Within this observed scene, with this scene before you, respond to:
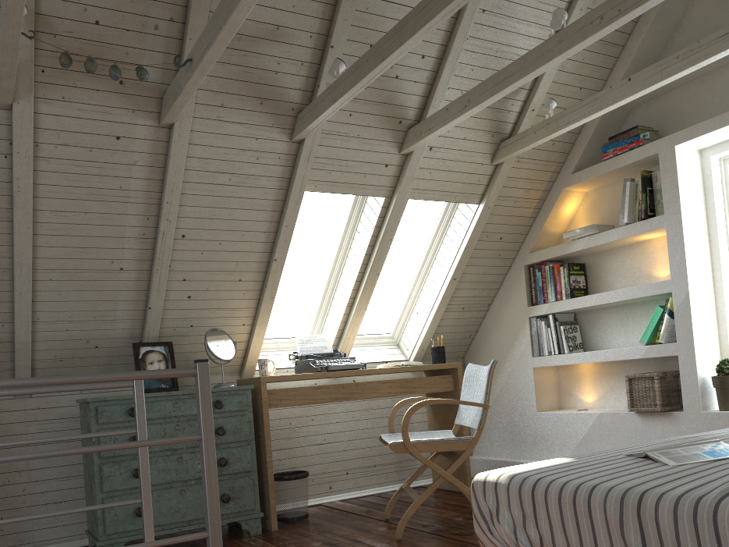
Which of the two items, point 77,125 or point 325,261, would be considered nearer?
point 77,125

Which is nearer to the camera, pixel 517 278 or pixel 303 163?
pixel 303 163

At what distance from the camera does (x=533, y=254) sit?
170 inches

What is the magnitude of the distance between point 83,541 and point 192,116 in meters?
2.22

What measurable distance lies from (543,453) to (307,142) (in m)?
2.39

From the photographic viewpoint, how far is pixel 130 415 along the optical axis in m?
3.14

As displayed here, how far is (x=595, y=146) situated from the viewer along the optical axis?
13.2 feet

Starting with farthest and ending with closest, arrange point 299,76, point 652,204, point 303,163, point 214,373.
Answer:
point 214,373 > point 652,204 > point 303,163 > point 299,76

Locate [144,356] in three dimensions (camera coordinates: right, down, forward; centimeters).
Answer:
(-111, 42, 343)

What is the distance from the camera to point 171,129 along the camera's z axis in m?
3.02

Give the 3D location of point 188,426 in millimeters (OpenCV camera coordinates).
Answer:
(-861, 744, 3289)

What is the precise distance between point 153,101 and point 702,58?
2196 millimetres

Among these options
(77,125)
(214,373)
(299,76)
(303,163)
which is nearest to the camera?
(77,125)

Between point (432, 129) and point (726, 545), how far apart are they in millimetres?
2448

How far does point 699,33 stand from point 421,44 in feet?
4.90

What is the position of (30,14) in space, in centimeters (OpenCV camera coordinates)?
(-116, -89, 253)

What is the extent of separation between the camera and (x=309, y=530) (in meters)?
3.38

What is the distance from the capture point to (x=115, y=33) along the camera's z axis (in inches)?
107

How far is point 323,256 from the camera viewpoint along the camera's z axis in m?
4.13

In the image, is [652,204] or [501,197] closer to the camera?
[652,204]

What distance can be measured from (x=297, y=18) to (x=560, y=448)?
2787 mm

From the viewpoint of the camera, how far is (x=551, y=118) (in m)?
3.50

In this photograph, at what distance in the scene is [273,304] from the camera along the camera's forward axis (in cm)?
379
